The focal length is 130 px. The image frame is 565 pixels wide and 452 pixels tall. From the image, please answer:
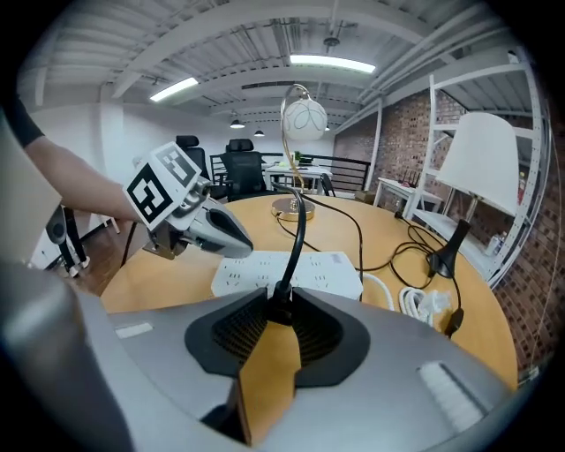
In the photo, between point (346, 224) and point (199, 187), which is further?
point (346, 224)

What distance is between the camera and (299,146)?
5516 mm

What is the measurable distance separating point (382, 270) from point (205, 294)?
0.337m

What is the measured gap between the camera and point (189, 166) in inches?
6.11

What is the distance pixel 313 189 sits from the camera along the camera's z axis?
3.219 metres

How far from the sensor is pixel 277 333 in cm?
14.1

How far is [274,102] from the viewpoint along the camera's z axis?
3588 millimetres

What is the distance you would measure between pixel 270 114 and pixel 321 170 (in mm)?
5090

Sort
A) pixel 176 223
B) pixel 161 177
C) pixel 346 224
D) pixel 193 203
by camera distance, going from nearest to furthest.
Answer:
pixel 161 177 < pixel 176 223 < pixel 193 203 < pixel 346 224

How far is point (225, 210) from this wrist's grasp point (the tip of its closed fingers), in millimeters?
162

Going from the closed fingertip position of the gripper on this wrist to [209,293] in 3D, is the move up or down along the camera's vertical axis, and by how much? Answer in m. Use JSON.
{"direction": "down", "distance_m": 0.062}

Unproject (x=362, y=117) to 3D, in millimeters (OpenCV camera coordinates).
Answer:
(2515, -3272, 3140)

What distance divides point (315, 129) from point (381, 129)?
3531mm

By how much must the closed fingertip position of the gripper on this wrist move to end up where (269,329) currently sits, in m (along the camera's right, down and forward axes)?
(-0.008, 0.085, 0.038)

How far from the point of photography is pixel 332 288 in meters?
0.169

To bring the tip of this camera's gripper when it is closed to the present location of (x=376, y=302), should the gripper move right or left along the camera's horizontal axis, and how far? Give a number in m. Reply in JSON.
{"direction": "right", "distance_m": 0.159}

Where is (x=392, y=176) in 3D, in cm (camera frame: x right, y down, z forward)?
(221.2, -93.3, 213.7)

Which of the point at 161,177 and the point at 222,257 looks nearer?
the point at 161,177

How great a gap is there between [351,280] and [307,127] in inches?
15.08

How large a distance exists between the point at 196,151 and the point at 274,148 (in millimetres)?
4755

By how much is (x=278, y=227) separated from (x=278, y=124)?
20.958 feet

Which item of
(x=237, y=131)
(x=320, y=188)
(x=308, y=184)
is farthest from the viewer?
(x=237, y=131)

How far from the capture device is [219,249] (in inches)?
7.10

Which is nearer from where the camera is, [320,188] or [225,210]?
[225,210]

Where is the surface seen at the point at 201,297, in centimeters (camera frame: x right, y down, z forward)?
(-12.7, 11.9, 17.8)

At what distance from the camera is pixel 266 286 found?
0.172 meters

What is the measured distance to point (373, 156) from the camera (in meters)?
2.668
